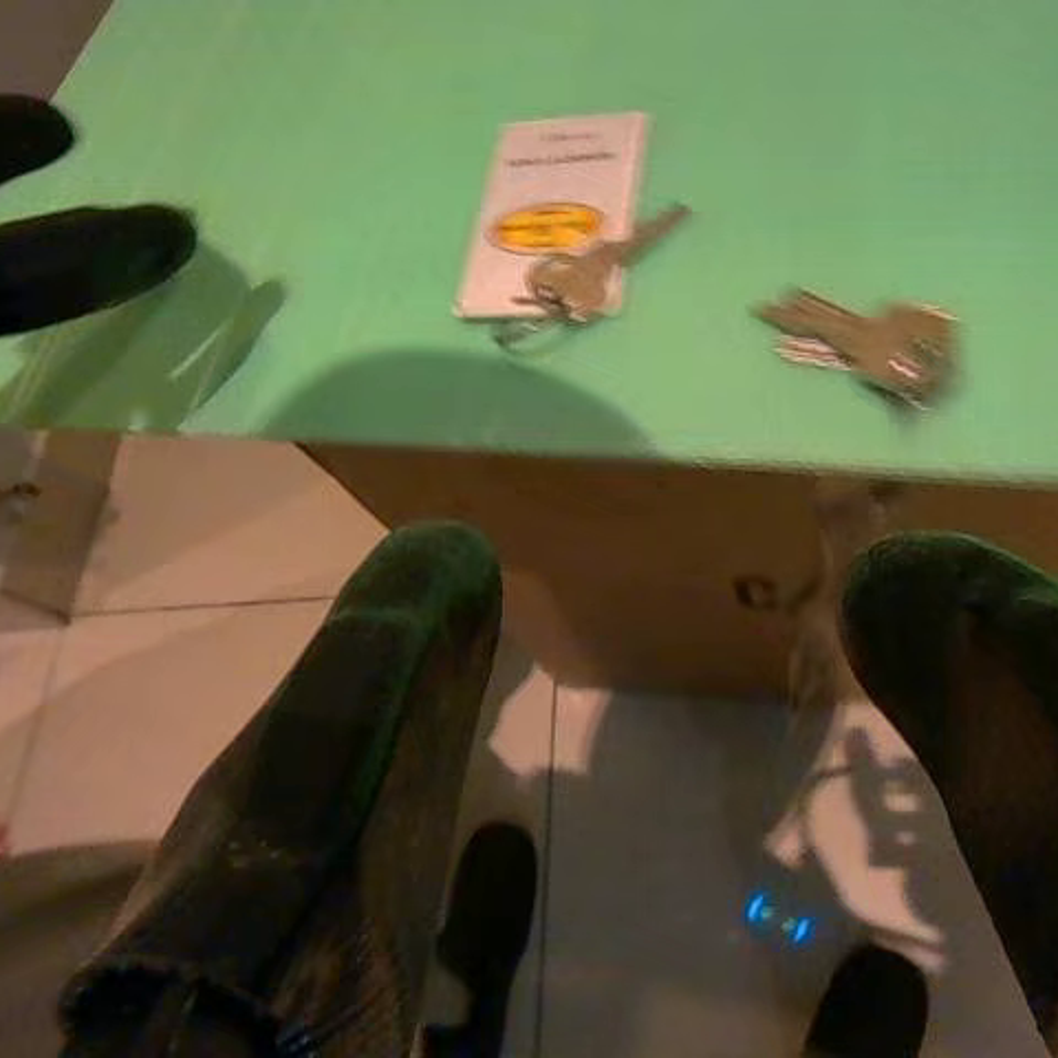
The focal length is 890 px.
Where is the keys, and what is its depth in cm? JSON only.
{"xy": [869, 342], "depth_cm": 21.1}
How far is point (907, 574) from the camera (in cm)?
9.0
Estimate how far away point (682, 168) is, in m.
0.254
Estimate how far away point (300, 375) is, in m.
0.254
